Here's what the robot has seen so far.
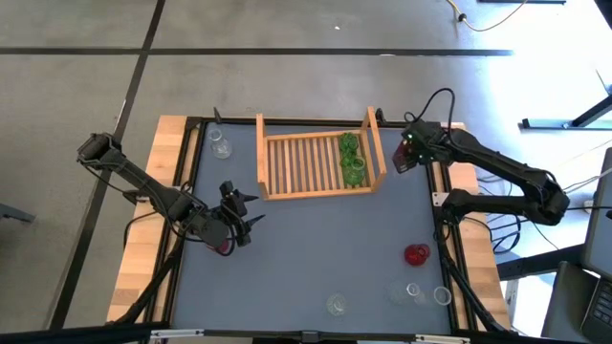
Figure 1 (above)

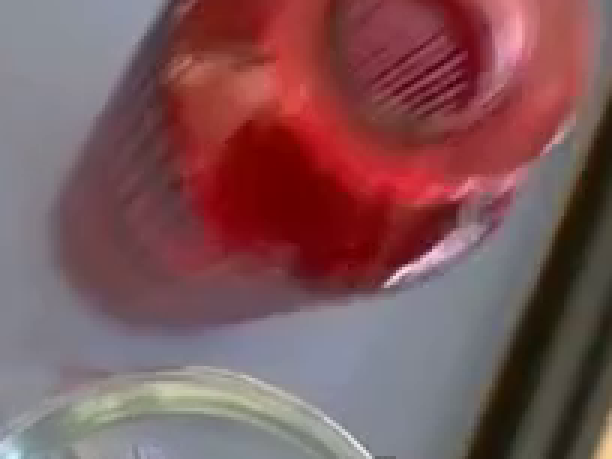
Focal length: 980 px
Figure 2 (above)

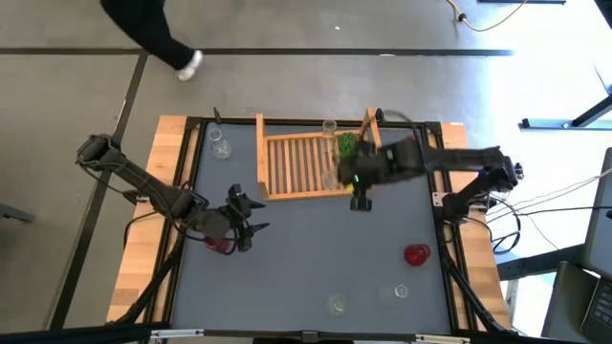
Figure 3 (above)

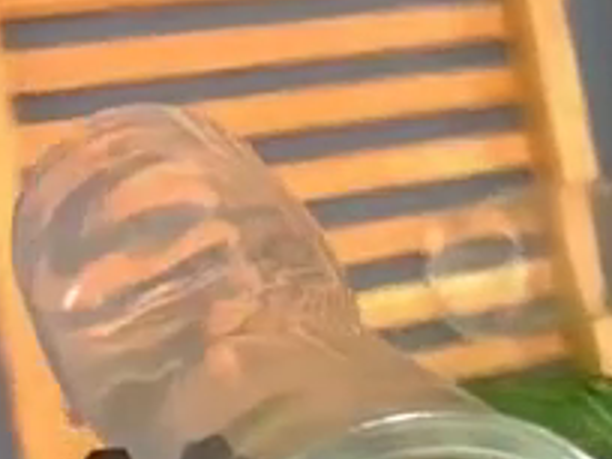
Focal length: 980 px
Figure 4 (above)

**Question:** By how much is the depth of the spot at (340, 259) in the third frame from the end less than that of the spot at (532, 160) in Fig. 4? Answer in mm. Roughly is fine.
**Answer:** 332 mm

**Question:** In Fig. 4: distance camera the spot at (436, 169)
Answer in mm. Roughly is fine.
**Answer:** ~426 mm

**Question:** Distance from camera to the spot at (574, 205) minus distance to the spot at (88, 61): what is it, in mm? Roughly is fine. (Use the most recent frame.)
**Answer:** ~57 mm

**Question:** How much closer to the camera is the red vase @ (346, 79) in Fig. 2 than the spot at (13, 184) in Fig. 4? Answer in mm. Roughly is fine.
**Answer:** 213 mm

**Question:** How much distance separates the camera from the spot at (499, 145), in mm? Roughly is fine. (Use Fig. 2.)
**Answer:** ~113 mm

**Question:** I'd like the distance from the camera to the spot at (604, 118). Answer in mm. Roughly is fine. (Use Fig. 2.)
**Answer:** ~274 mm

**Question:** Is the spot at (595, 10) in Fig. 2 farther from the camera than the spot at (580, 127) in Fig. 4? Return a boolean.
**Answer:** false

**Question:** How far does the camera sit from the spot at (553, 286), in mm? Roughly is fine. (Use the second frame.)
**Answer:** ~261 mm

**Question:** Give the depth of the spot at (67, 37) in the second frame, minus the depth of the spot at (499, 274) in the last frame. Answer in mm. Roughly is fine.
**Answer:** -201 mm

